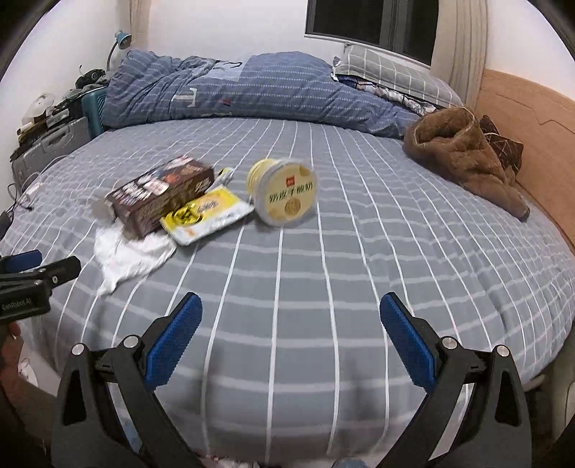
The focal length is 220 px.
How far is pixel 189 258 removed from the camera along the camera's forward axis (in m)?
0.23

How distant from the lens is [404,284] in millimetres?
226

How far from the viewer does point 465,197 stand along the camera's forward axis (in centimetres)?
42.0

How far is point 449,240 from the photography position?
11.56 inches

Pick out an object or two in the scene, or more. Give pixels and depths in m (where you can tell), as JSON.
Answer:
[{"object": "wooden headboard", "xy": [532, 144]}, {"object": "blue duvet", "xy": [234, 90], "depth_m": 0.712}, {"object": "cup", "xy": [284, 196], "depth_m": 0.260}, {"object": "carton", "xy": [162, 193], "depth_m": 0.240}, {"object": "tissue", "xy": [129, 256], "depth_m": 0.205}, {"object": "brown jacket", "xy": [464, 155], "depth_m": 0.460}]

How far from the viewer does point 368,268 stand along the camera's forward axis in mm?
239

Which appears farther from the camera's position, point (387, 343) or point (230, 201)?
point (230, 201)

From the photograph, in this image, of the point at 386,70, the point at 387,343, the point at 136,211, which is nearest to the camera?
the point at 387,343

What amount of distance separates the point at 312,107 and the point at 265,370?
856mm

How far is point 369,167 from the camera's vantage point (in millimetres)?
490

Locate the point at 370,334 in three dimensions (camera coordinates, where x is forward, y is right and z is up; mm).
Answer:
(173, 68, -88)

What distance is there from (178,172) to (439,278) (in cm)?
38.2

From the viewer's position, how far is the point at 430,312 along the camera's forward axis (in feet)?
0.65

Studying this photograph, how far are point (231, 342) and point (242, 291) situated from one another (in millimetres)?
54

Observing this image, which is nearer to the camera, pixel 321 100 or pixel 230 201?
pixel 230 201

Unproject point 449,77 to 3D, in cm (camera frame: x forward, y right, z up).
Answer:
(82.0, 94.4, 94.3)

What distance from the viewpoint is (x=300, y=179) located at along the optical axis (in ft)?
0.85

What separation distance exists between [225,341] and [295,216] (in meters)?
0.18
